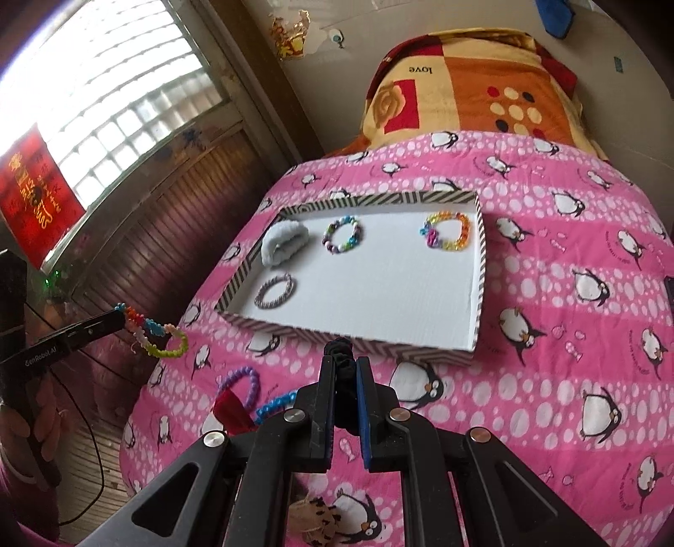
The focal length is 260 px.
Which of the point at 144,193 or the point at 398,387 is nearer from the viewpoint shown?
the point at 398,387

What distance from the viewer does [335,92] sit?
61.5cm

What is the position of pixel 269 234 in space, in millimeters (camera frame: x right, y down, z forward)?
(-105, -94, 368)

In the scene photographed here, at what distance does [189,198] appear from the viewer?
51.4 centimetres

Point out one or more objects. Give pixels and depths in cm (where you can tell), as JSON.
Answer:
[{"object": "leopard-print scrunchie", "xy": [316, 522]}, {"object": "black scrunchie", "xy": [342, 370]}, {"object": "blue bead bracelet", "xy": [274, 406]}, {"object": "folded orange blanket", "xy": [476, 84]}, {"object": "pink penguin quilt", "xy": [547, 336], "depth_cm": 18.5}, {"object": "purple bead bracelet", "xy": [239, 383]}]

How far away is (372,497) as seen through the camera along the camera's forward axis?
16.7 cm

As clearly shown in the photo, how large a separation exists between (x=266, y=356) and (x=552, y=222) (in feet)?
1.334

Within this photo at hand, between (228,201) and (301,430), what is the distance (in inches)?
27.01

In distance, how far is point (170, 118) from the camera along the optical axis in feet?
1.332

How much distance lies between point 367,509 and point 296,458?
0.547 ft

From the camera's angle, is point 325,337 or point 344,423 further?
point 325,337

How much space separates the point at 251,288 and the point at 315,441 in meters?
0.346

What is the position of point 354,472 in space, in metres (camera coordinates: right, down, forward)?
(0.012, 0.149, 0.186)

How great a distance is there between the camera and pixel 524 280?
0.228 meters

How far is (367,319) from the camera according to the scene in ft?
0.909

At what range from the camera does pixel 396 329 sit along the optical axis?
0.843 ft

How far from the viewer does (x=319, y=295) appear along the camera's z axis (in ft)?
1.061

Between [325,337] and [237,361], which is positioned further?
[237,361]
